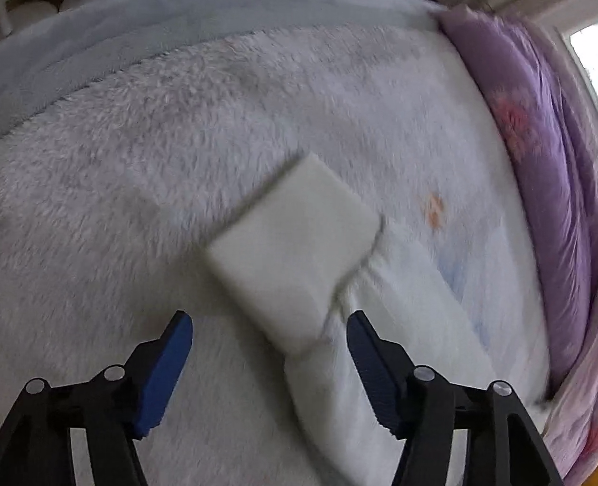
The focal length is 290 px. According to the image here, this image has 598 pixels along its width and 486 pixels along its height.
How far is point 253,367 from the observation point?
0.139 m

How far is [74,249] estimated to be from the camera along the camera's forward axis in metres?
0.102

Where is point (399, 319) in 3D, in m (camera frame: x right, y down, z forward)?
(0.061, 0.045, 0.164)

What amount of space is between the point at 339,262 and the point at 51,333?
14.7cm

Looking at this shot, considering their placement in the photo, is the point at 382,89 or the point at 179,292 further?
the point at 382,89

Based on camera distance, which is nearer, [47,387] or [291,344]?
[47,387]

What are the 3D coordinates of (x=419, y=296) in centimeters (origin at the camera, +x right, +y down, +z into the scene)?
(8.0, 3.5, 17.8)

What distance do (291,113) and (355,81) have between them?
7.0 cm

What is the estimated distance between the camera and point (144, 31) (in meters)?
0.120

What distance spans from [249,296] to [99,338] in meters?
0.074

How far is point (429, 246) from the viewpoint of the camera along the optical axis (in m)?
0.210

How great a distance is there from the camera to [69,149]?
10.1cm

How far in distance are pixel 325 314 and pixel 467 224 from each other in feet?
0.628

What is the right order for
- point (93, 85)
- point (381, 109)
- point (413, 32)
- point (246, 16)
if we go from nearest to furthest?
1. point (93, 85)
2. point (246, 16)
3. point (381, 109)
4. point (413, 32)

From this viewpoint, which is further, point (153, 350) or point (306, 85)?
point (306, 85)

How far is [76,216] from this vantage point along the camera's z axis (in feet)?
0.339

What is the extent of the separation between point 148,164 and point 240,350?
10.3 centimetres

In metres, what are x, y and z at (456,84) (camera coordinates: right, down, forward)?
(0.211, -0.203, 0.297)

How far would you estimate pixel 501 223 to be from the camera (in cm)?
30.3

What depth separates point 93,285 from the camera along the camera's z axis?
0.347 ft

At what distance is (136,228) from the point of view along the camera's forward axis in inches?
4.69

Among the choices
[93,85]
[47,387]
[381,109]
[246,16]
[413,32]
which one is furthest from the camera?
[413,32]

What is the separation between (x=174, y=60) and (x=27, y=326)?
0.161m
